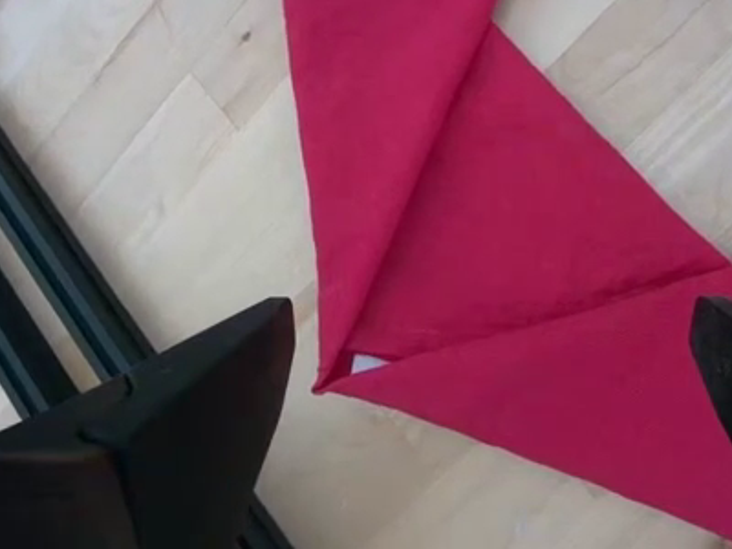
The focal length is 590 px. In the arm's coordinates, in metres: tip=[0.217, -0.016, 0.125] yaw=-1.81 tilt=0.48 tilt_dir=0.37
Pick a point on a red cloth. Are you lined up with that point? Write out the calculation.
Red cloth: at (515, 268)
Spot straight below the gripper: (566, 285)
Error right in the image ≈ -0.020 m
Error up in the image ≈ 0.007 m
Image right, in the arm's axes = (cos(yaw), sin(yaw)) = (cos(-1.81), sin(-1.81)) = (-0.237, -0.972)
Image up, in the arm's axes = (-sin(yaw), cos(yaw)) = (0.972, -0.237)
Move = error right × image right + error up × image up = -0.020 × (-0.237, -0.972) + 0.007 × (0.972, -0.237) = (0.012, 0.018) m
Goal = tip + move = (0.217, -0.016) + (0.012, 0.018) = (0.229, 0.002) m
Length of the move = √(0.012² + 0.018²) = 0.022 m
Lined up (within 0.02 m)? 0.022 ≥ 0.02, so no
